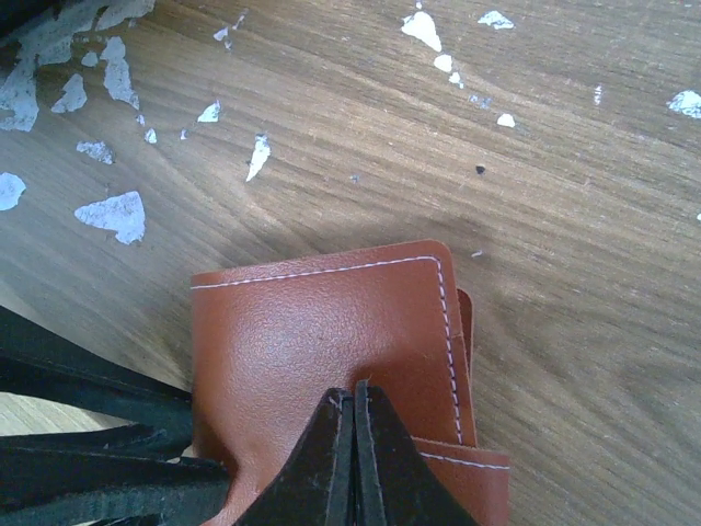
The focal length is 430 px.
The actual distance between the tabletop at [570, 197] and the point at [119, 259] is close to 14.2 cm.
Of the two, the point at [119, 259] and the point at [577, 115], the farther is the point at [119, 259].
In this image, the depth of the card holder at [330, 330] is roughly 10.2 cm.
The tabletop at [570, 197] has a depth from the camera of 10.2 cm.
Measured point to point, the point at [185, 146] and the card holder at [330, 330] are 8.4 cm apart.
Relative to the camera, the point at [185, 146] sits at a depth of 14.1 cm.
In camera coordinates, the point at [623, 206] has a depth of 9.8 cm.
